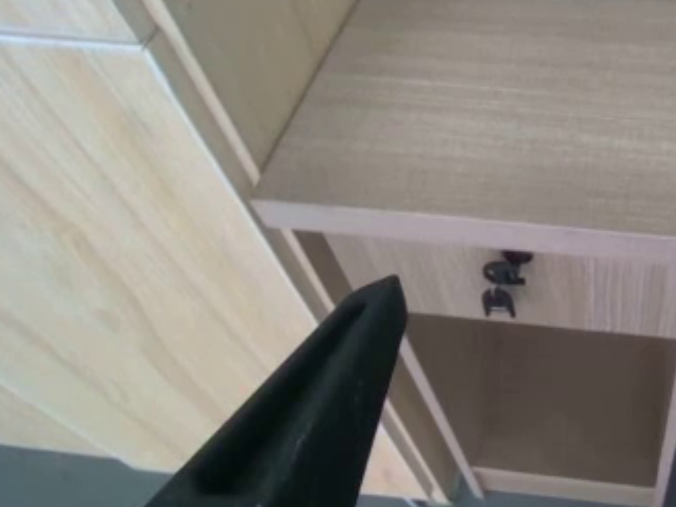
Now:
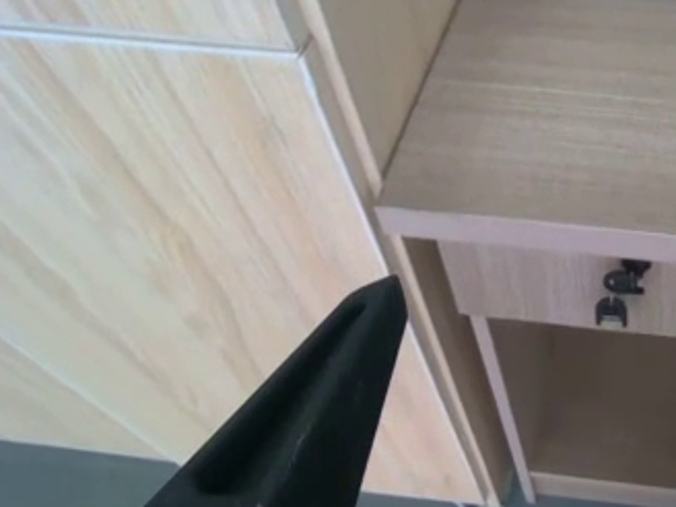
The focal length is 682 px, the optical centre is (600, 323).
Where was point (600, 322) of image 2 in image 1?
[490, 314]
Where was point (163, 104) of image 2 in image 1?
[25, 97]
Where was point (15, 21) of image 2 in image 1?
out of view
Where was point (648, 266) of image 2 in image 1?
[530, 258]
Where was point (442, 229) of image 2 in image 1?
[322, 222]
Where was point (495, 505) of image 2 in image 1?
[443, 501]
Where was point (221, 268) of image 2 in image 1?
[119, 263]
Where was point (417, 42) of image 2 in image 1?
[303, 36]
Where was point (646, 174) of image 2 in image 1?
[522, 165]
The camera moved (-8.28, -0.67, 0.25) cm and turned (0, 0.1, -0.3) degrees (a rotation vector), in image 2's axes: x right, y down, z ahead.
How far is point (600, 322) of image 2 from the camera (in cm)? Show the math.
Same point in image 1: (490, 314)
Lens distortion: small
Without the rotation = (490, 314) rotated by (0, -0.1, 0.3) degrees = (489, 313)
Disparity in x = 489 − 600 = -111 px
Pixels from centre = 489 − 600 = -111 px
Depth = (focal length × move right − pixels from centre × move ahead) / disparity = (682 × (-8.28) − (-111) × 0.25) / (-111) = (-5646.96 − (-27.75)) / (-111) = -5619.21 / (-111) = 50.6 cm
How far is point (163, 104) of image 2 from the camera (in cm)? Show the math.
Same point in image 1: (25, 97)
Lens distortion: too large to triangulate
Depth ≈ 38.9 cm
